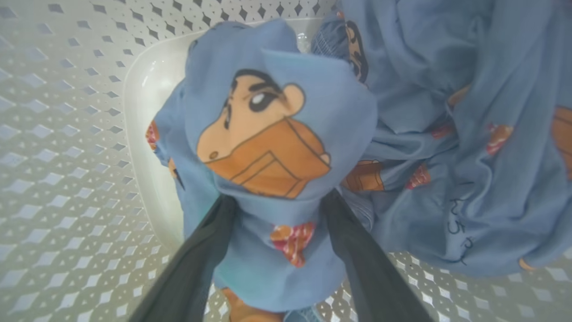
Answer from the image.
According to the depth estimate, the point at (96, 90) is 4.8 in from the camera.
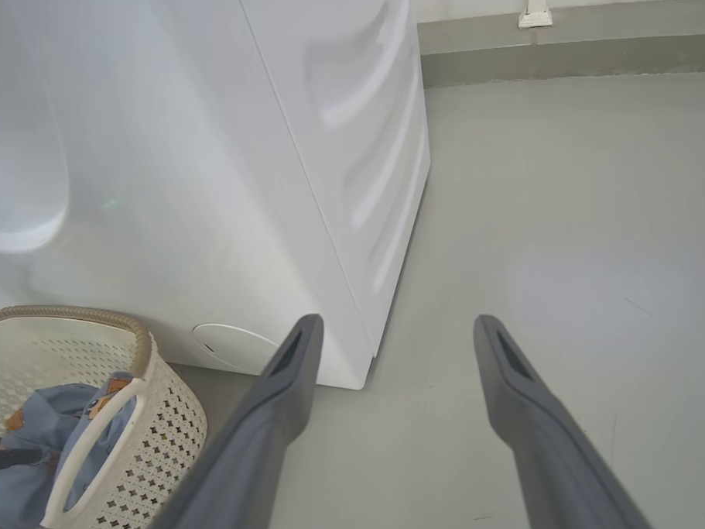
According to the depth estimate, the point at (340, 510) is 13.1 in from the camera.
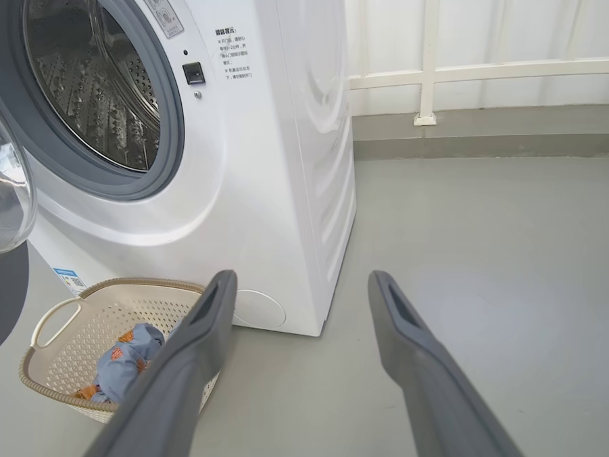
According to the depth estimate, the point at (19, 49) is 17.9 in from the camera.
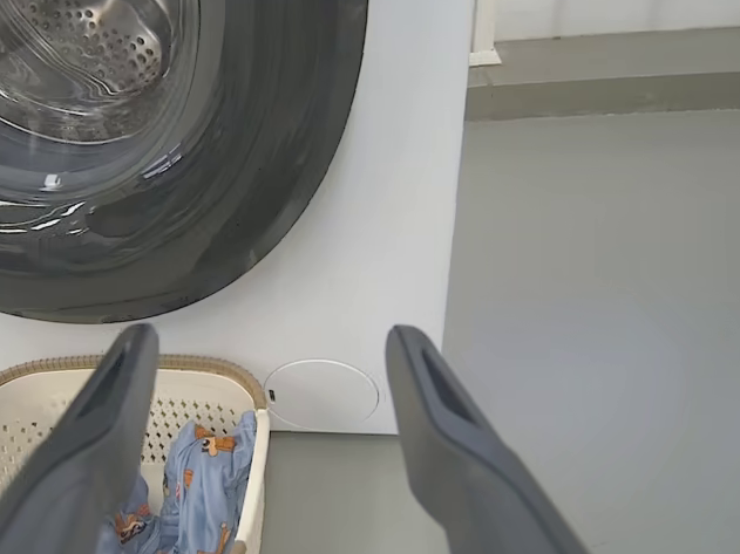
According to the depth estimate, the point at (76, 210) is 15.2 in from the camera.
